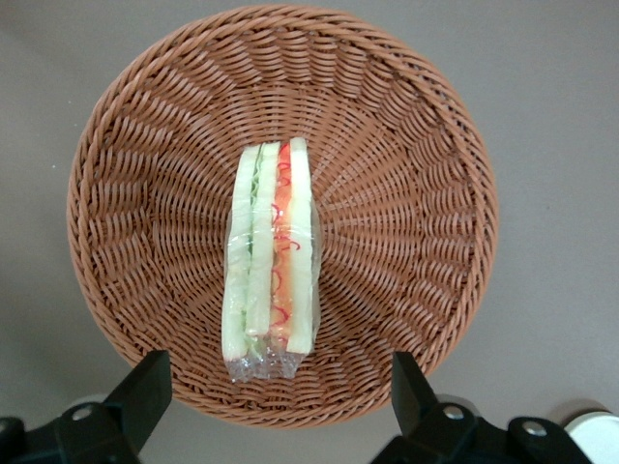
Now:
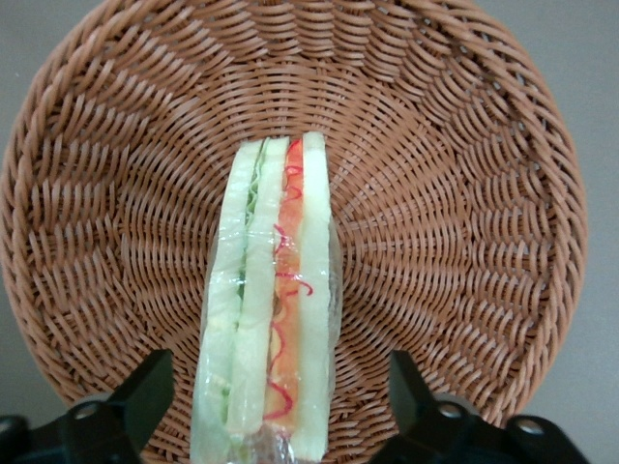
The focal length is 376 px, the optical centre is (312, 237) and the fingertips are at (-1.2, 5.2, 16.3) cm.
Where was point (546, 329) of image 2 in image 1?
[473, 275]
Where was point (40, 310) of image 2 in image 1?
[97, 278]
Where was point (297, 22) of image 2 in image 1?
[282, 58]
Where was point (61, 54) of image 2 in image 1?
[115, 88]
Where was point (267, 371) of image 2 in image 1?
[271, 298]
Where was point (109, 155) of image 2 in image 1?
[144, 160]
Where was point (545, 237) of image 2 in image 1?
[469, 208]
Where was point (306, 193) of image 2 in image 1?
[293, 181]
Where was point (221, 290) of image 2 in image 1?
[237, 248]
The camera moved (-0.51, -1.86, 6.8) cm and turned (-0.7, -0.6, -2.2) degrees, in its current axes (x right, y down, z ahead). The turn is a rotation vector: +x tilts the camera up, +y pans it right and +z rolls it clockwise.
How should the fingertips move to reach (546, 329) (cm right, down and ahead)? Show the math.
In image 1: (473, 275)
Lens distortion: small
Corrected for the turn = (473, 275) rotated by (0.7, 0.6, 2.2) degrees = (476, 277)
Parallax in x = 476 - 546 = -70 px
Pixels from centre = 476 - 312 = 164 px
Depth = (focal length * move right - pixels from centre * move ahead) / parallax = (376 * (-0.51) - 164 * 6.8) / (-70) = (-191.76 - 1115.2) / (-70) = -1306.96 / (-70) = 18.7 cm
Right of the camera: about 11.8 cm
Down from the camera: about 4.6 cm
Offset = (right, down, depth) - fingertips = (11.8, 4.6, 18.7) - (-1.2, 5.2, 16.3) = (13.0, -0.6, 2.4) cm
Between the fingers? no
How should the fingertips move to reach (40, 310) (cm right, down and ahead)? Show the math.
In image 1: (97, 278)
Lens distortion: small
Corrected for the turn = (97, 278) rotated by (0.7, 0.6, 2.2) degrees = (101, 265)
Parallax in x = 101 - 40 = 61 px
Pixels from centre = 101 - 312 = -211 px
Depth = (focal length * move right - pixels from centre * move ahead) / parallax = (376 * (-0.51) - (-211) * 6.8) / 61 = (-191.76 - (-1434.8)) / 61 = 1243.04 / 61 = 20.4 cm
Right of the camera = (x - centre x) * depth / focal length = (40 - 312) * 20.4 / 376 = -14.8 cm
Down from the camera = (y - centre y) * depth / focal length = (310 - 237) * 20.4 / 376 = 4.0 cm
Offset = (right, down, depth) - fingertips = (-14.8, 4.0, 20.4) - (-1.2, 5.2, 16.3) = (-13.6, -1.2, 4.1) cm
Between the fingers? no
